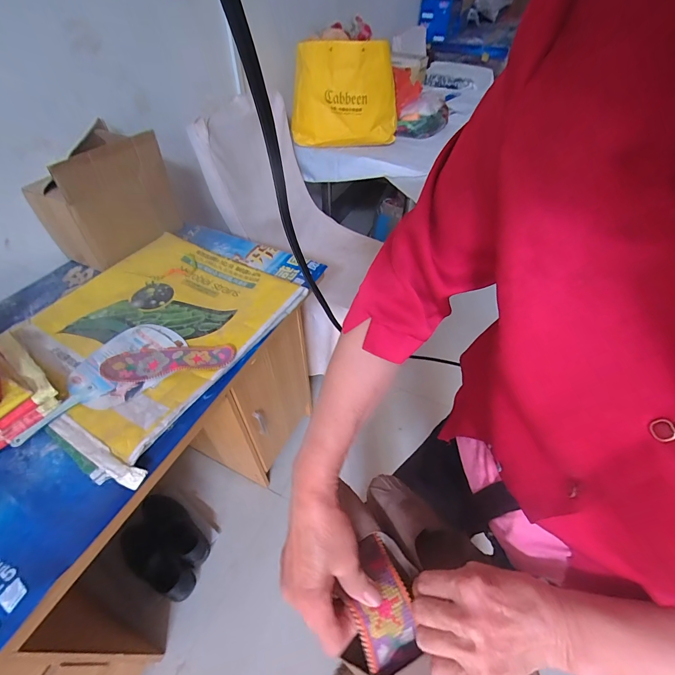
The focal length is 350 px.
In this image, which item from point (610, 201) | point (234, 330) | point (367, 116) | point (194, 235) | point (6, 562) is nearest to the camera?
point (610, 201)

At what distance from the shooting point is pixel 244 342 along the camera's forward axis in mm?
668

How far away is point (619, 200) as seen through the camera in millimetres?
185

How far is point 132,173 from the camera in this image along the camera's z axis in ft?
2.745

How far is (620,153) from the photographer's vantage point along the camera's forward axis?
178mm

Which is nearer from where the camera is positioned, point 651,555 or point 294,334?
point 651,555

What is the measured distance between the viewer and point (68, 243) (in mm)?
836

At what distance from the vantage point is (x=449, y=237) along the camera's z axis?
0.274 metres

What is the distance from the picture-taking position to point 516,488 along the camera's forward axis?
0.300 m

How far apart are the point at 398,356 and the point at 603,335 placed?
18.0 centimetres

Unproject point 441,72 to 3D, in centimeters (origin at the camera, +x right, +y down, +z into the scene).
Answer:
(53.9, -137.7, 181.3)

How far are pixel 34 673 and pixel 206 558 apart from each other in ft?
1.746

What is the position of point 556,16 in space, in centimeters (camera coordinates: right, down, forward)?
(10.6, -15.6, 16.9)

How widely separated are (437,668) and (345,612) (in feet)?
0.277

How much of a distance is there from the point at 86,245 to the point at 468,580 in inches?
38.22

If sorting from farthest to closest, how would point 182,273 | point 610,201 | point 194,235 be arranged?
point 194,235, point 182,273, point 610,201

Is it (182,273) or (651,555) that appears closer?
(651,555)

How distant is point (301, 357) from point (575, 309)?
3.319 feet

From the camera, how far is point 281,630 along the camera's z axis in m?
0.967

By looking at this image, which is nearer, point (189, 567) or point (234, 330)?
point (234, 330)

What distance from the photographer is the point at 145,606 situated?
0.938 metres

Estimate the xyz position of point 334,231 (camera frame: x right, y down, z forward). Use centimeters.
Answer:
(-1.4, -40.7, 134.0)

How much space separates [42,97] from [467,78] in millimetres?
1777
